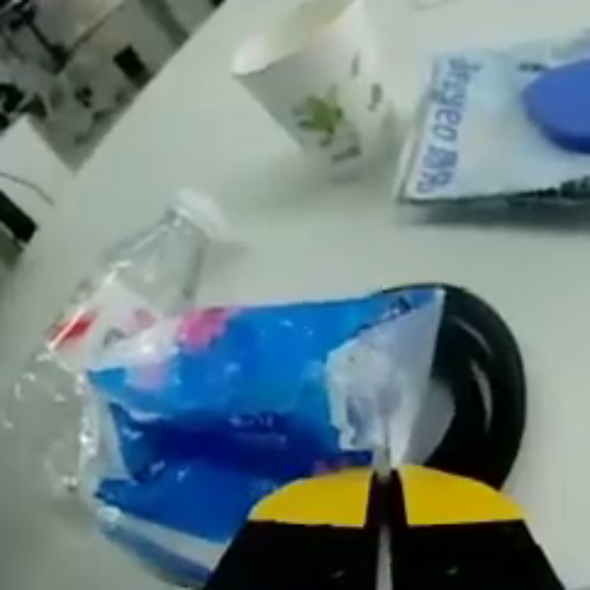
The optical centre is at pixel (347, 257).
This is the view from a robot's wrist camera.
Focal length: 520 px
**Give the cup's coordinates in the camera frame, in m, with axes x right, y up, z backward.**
(-0.026, 0.076, -0.224)

